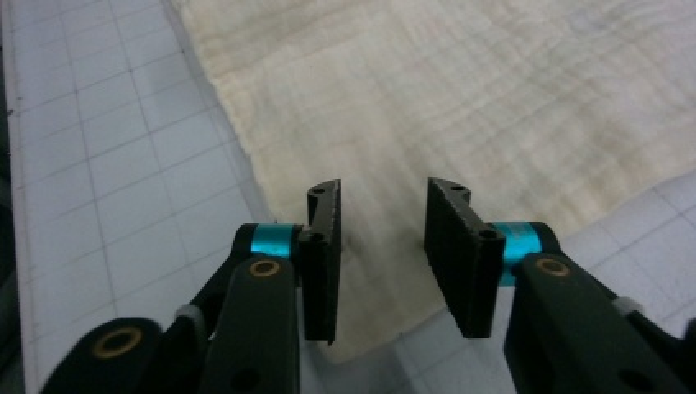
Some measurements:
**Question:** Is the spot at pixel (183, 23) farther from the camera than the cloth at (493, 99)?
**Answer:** Yes.

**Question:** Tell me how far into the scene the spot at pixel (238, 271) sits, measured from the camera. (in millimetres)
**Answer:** ~65 mm.

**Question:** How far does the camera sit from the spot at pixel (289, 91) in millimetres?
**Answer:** ~141 mm.

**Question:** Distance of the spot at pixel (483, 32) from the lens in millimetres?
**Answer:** ~151 mm.

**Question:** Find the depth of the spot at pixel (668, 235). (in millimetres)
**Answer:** ~105 mm.

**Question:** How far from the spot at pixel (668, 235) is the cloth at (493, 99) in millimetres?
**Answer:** ~69 mm.

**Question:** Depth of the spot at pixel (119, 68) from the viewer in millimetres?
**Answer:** ~154 mm.

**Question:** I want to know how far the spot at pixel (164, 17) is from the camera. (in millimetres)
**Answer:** ~169 mm.

